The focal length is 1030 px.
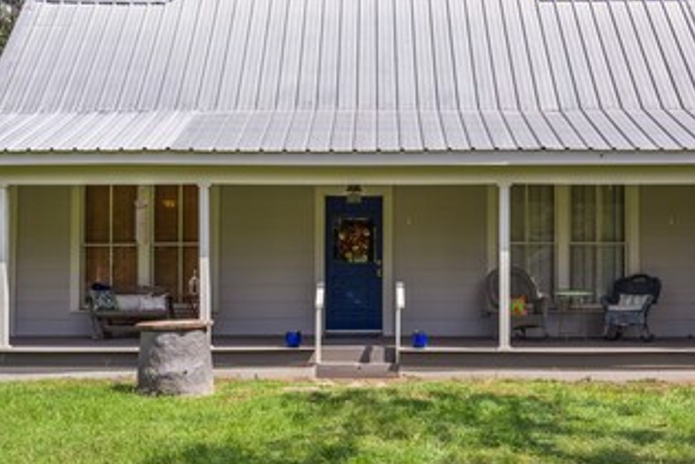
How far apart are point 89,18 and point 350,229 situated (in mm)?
5637

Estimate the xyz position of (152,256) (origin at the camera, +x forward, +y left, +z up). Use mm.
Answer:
(13824, 2608, -321)

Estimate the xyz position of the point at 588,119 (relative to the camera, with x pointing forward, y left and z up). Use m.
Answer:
(13.32, -3.13, 1.46)

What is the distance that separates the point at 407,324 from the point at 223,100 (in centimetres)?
406

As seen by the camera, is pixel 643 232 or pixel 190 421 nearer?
pixel 190 421

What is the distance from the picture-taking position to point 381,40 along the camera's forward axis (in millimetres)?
15092

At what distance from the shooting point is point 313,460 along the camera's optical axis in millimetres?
7925

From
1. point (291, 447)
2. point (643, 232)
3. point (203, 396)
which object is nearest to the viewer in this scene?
point (291, 447)

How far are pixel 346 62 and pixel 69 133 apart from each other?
4.13m

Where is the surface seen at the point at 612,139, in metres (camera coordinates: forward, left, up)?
(11.95, -3.09, 1.08)

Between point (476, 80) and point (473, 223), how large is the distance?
85.9 inches

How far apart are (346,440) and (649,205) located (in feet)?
21.7

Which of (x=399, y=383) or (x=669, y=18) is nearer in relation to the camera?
(x=399, y=383)

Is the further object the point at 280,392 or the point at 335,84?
the point at 335,84

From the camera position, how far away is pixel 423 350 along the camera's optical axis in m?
11.9

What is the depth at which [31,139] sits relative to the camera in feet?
41.1

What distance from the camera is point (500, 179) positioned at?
39.0ft

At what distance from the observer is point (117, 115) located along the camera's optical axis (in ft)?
46.3

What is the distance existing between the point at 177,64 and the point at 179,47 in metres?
0.42

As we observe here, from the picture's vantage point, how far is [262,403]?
403 inches

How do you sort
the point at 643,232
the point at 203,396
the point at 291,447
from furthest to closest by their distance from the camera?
1. the point at 643,232
2. the point at 203,396
3. the point at 291,447

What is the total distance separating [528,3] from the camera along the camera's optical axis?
51.6ft

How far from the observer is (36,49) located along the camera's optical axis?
50.6 feet
